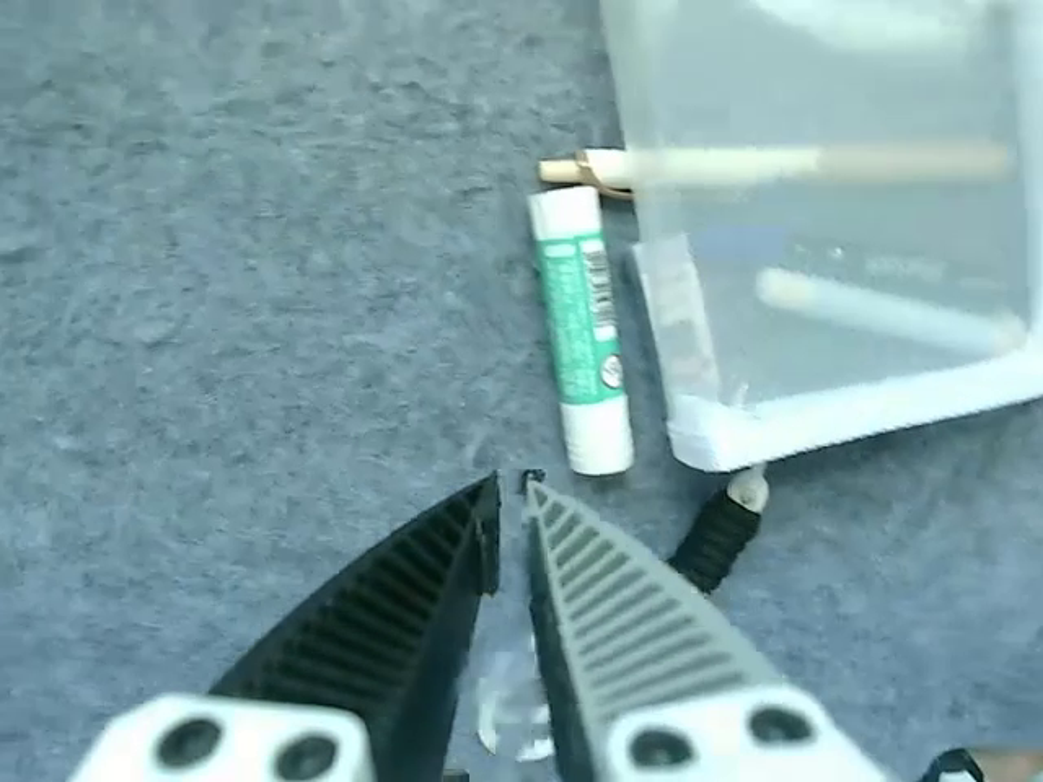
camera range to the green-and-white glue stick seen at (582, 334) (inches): 8
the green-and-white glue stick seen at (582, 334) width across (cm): 2
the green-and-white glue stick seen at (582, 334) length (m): 0.08
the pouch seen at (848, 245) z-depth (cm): 22
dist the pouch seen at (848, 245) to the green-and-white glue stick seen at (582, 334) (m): 0.09
